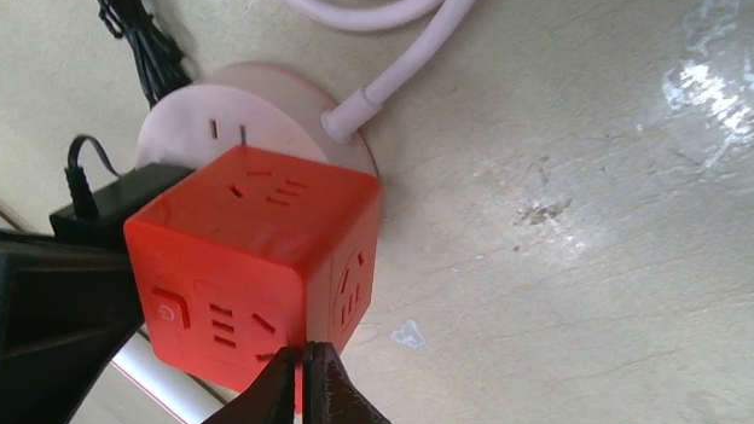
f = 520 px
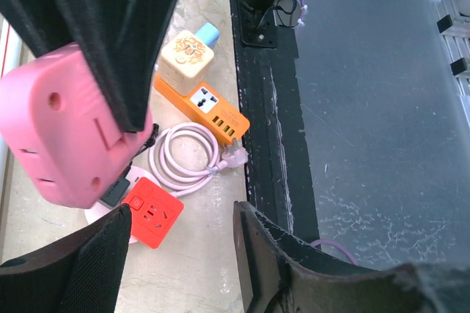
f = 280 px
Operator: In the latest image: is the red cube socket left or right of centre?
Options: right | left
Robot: left
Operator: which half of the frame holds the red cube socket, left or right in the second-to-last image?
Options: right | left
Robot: left
